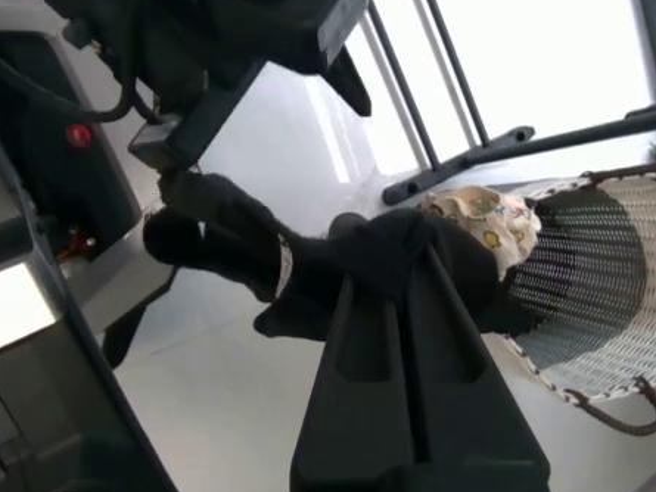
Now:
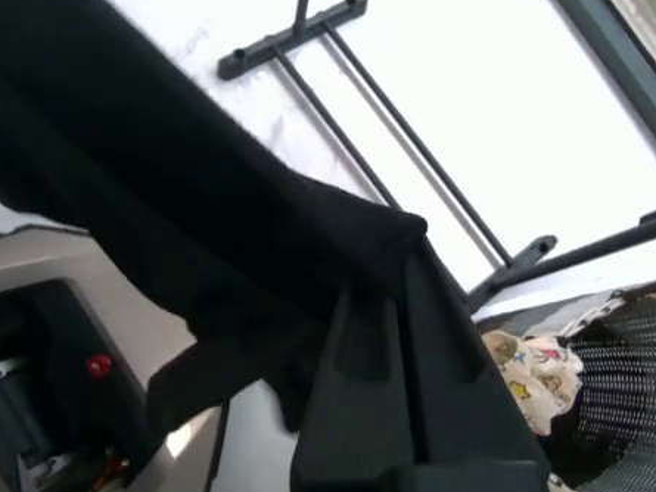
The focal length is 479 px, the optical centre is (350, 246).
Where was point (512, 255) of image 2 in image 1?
[490, 137]
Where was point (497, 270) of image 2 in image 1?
[473, 148]
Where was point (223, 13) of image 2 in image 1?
out of view
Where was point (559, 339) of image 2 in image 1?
[527, 200]
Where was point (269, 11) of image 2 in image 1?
out of view
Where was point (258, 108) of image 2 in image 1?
out of view
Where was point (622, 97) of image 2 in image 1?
[638, 6]
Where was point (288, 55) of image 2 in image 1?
out of view
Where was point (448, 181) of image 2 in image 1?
[450, 46]
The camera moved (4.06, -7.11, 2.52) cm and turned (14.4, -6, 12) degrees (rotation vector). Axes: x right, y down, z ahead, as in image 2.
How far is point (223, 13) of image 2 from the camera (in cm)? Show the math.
In image 1: out of view, so can't triangulate
Depth ≈ 105.8 cm
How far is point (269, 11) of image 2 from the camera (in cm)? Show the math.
In image 1: out of view, so can't triangulate
Depth ≈ 108.7 cm
